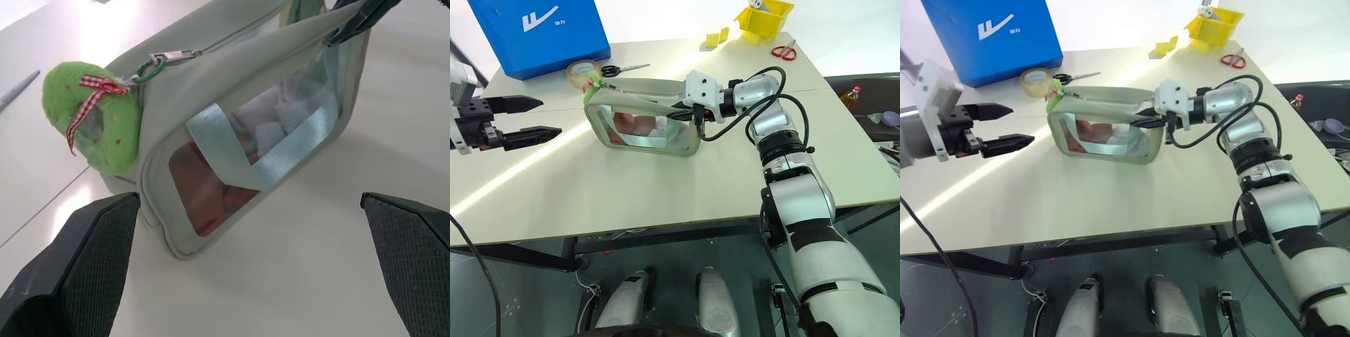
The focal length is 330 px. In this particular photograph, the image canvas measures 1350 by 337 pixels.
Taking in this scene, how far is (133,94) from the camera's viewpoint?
0.207 metres

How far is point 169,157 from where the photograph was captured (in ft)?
0.676

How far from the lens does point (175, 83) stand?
20.5cm

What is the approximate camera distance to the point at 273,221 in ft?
0.975

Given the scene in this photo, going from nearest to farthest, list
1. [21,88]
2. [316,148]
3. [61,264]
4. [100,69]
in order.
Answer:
[61,264] → [100,69] → [316,148] → [21,88]

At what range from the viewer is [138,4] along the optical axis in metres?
0.606

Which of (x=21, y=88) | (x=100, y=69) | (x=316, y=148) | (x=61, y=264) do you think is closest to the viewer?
(x=61, y=264)

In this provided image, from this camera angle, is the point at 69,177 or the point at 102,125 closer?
the point at 102,125

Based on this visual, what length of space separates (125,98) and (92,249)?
0.149m

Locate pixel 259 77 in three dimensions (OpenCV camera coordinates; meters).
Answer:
(0.022, -0.058, 0.216)

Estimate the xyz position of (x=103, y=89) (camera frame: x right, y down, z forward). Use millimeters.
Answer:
(-70, -46, 193)

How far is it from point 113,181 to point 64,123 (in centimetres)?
4.9

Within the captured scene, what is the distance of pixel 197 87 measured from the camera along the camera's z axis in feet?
0.643

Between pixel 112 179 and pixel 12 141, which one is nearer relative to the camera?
pixel 112 179

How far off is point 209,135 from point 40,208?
0.233m

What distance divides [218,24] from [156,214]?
145 millimetres

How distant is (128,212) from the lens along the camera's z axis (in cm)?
9.2

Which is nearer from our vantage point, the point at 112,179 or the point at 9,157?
the point at 112,179

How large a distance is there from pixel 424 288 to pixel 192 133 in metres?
0.152

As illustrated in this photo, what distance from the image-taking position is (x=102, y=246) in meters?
0.072

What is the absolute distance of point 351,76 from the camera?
0.295 meters

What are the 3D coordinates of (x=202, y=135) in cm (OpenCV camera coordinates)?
(-1.4, -2.0, 20.4)

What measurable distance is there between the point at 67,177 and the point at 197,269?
0.616 ft
